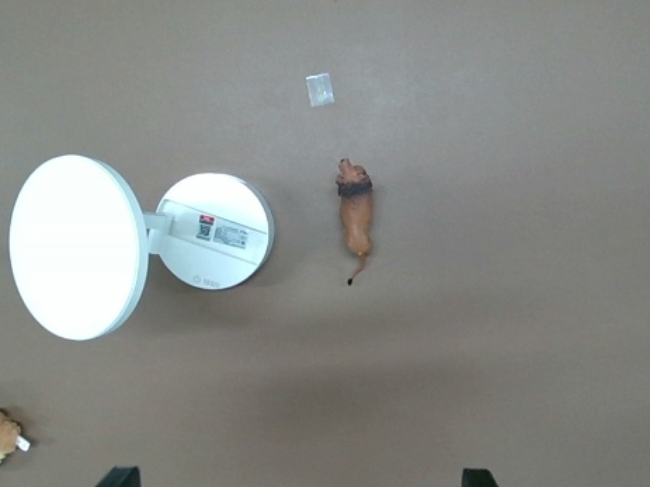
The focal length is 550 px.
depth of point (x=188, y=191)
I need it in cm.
55.0 cm
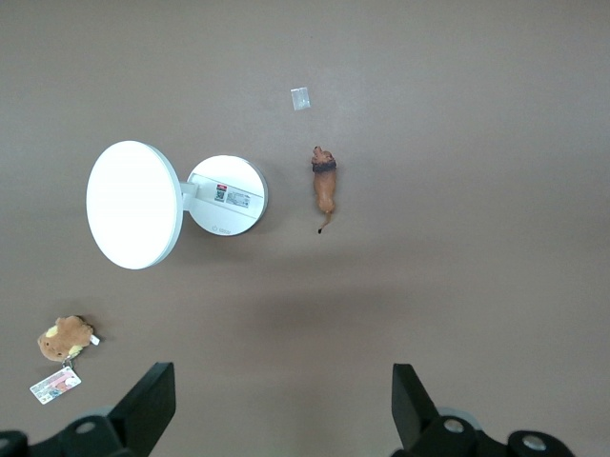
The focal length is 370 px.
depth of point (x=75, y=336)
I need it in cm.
59.0 cm
